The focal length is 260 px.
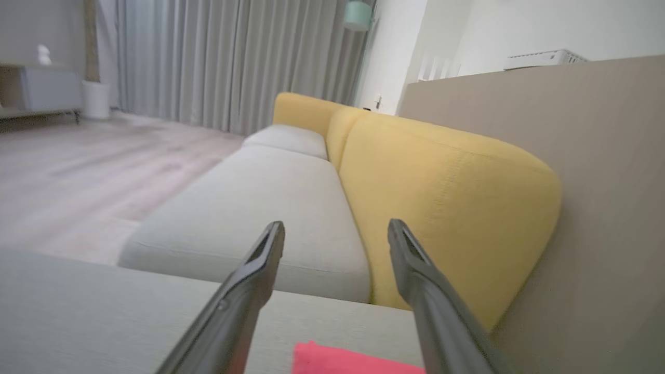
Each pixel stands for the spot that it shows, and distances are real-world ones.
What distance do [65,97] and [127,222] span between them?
1.918m

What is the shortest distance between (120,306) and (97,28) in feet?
11.392

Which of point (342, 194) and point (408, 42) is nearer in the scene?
point (342, 194)

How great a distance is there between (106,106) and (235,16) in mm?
1716

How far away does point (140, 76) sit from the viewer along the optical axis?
3.045 m

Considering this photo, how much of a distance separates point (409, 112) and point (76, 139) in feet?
8.026

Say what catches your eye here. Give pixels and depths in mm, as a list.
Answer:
- garment (353,361): 251 mm
- beige panel (612,208): 434 mm

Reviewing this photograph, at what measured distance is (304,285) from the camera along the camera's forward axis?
55.5 cm

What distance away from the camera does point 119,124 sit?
8.382ft

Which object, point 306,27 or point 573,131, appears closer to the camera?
point 573,131

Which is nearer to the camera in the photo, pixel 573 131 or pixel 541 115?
pixel 573 131

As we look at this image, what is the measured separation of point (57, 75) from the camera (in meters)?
1.932

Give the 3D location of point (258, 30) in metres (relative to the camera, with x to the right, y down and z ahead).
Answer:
(-0.880, -2.100, 2.999)

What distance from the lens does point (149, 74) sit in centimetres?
304.7

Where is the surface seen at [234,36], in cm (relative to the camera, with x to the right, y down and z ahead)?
(-116.9, -203.9, 299.5)

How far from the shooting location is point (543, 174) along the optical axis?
47.7 cm

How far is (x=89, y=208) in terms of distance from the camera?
1.136 metres

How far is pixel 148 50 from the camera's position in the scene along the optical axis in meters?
2.955
